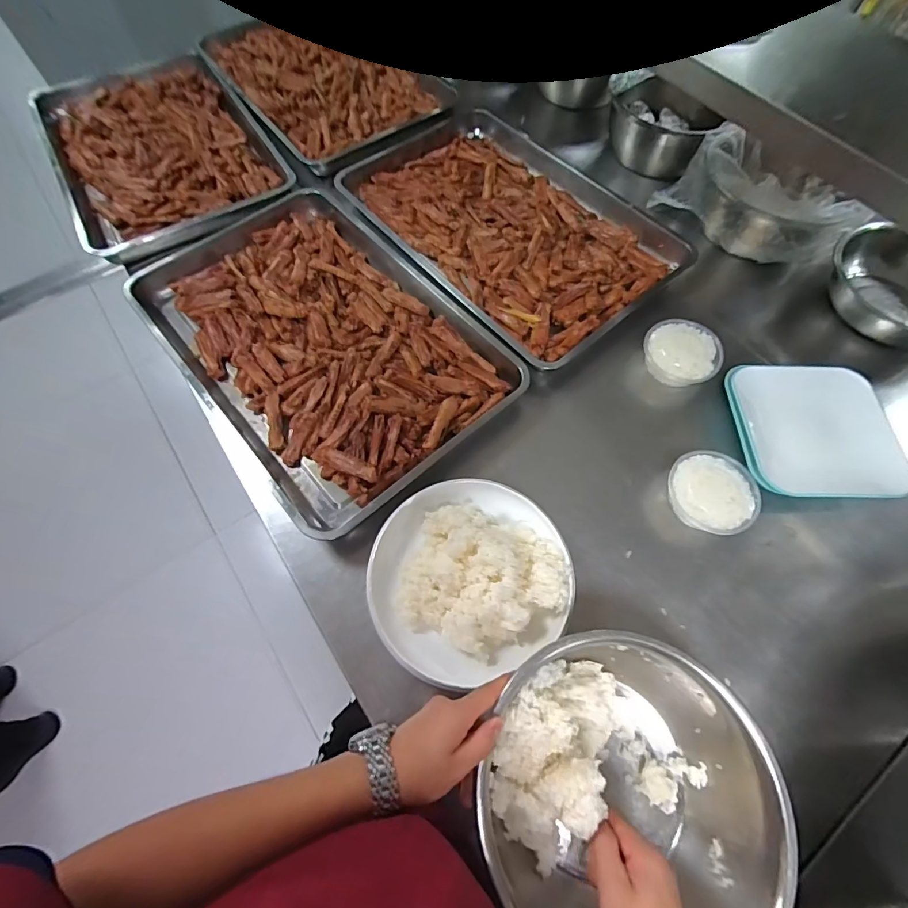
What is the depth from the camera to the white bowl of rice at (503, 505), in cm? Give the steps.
Edges: (470, 478), (470, 689)
Real size across the line of sight ~ 25.8 cm
Size in the image = 689 - 478 = 211 px
Focal length ~ 440 px
Distance from the camera = focal length * real size / size in the image = 440 * 25.8 / 211 = 53.8 cm
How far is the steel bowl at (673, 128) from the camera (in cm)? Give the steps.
Edges: (612, 97), (691, 159)
Real size across the line of sight ~ 21.8 cm
Size in the image = sqrt((691 - 612)**2 + (159 - 97)**2) = 100 px
Distance from the camera = focal length * real size / size in the image = 440 * 21.8 / 100 = 95.9 cm
